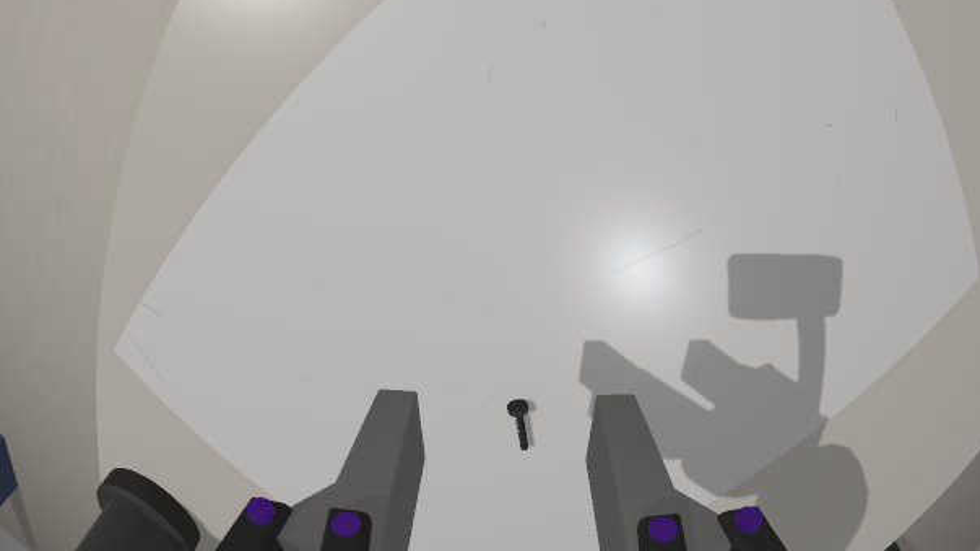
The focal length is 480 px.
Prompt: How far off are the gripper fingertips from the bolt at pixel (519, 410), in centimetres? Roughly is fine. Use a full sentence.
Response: The distance separating the bolt at pixel (519, 410) from the fingertips is 11 cm.

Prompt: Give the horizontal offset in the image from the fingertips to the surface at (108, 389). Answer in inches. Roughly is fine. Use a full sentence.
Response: With respect to the gripper tips, the lateral displacement of the surface at (108, 389) is 10 in to the left.

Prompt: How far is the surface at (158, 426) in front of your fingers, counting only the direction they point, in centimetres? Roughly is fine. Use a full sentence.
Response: Along the tool axis, the surface at (158, 426) sits beyond the tool tip by 9 cm.

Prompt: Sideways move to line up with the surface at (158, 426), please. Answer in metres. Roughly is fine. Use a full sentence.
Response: Seen from the wrist camera, the surface at (158, 426) is offset from the fingertips by 0.22 m to the left.

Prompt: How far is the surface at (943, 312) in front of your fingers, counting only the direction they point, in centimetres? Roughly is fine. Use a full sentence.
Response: The approach depth from the fingertips to the surface at (943, 312) is about 10 cm.

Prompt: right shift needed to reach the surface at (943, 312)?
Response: Yep.

